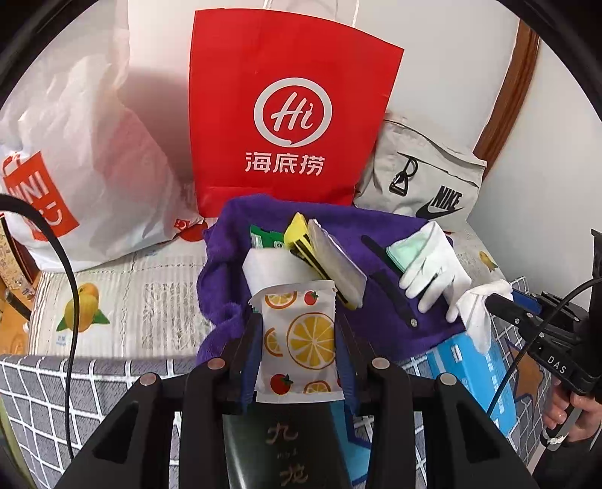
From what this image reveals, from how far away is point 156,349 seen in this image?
0.19 m

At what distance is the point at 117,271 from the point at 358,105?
34.7 cm

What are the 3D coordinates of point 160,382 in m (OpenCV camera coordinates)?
(-0.050, 0.044, 0.065)

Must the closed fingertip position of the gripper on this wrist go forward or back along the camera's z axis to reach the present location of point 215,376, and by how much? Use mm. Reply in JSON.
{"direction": "back", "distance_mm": 60}

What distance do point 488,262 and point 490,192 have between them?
278mm

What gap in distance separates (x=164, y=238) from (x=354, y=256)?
0.25 m

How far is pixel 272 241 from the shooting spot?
292mm

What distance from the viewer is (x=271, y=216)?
297mm

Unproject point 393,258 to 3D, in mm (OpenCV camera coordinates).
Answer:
(135, -4, 306)

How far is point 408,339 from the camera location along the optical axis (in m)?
0.24

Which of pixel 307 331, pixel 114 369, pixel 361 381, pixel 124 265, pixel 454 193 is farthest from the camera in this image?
pixel 454 193

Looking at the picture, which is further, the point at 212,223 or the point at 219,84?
the point at 212,223

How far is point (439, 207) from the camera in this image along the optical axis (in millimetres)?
353

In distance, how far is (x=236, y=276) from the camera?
234 mm

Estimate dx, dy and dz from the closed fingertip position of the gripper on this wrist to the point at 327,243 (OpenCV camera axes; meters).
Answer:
(0.031, -0.053, 0.101)

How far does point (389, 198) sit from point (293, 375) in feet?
1.03

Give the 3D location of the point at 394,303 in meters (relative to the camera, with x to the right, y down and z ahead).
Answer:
(0.124, 0.053, 0.272)

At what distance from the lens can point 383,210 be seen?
0.35 meters

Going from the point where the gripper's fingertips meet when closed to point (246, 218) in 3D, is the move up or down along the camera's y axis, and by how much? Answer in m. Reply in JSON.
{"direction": "up", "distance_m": 0.089}

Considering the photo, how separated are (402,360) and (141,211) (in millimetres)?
334

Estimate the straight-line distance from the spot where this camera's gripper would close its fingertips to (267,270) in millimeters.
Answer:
86

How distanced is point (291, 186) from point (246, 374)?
10.05 inches

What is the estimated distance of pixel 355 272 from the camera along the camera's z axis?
26.4 centimetres

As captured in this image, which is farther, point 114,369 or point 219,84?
point 219,84

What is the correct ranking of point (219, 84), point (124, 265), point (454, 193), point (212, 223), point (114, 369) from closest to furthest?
point (114, 369) < point (219, 84) < point (124, 265) < point (212, 223) < point (454, 193)

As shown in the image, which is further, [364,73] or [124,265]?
[124,265]

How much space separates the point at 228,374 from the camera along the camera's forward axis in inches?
2.97
